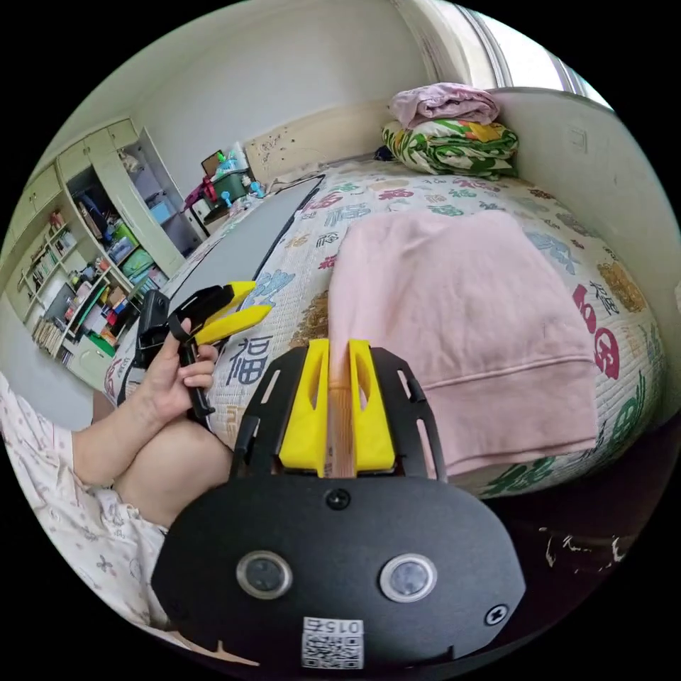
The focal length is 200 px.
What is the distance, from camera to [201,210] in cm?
252.6
